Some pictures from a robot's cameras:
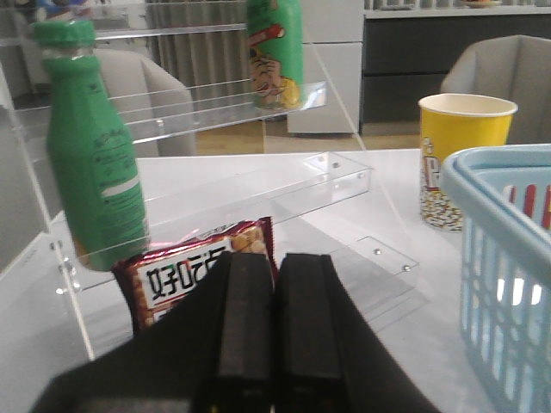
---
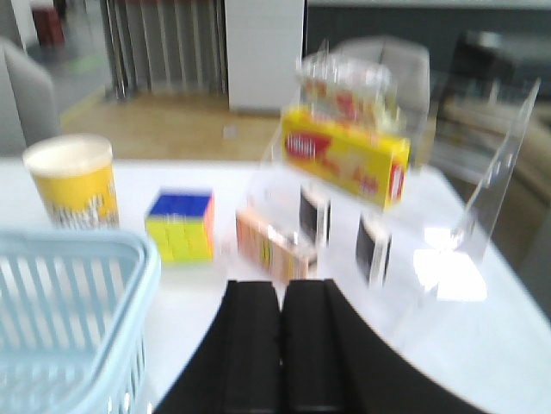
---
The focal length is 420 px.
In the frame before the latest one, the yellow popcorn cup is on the right.
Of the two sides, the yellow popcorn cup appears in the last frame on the left.
